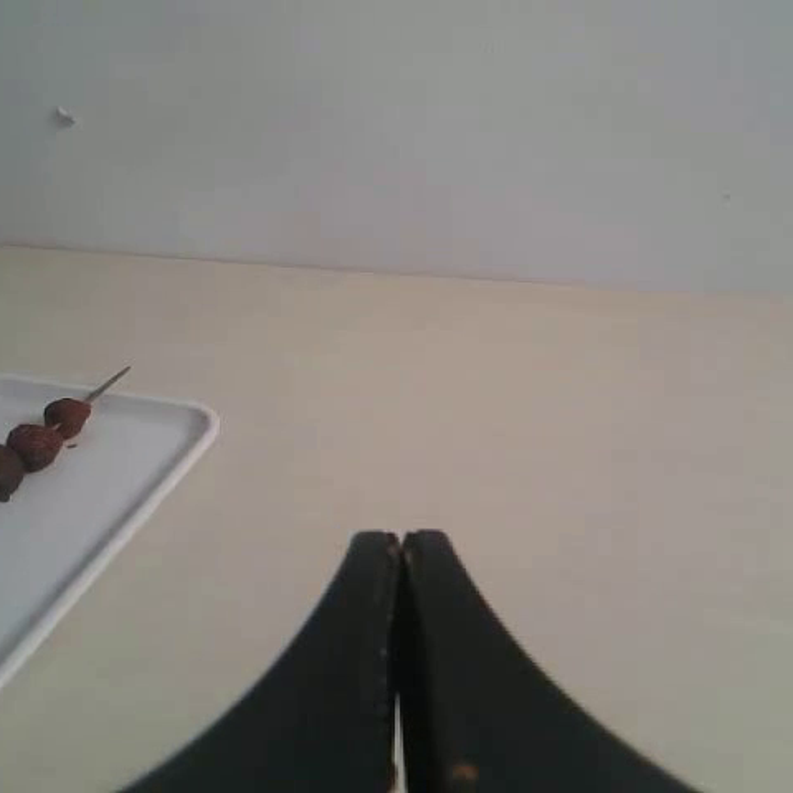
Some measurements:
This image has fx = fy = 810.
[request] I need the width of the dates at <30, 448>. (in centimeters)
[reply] 2.4 centimeters
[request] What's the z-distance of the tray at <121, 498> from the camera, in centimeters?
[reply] 44.3 centimeters
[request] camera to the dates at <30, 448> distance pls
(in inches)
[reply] 18.0 inches
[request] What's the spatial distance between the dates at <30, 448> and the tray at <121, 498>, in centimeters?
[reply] 6.2 centimeters
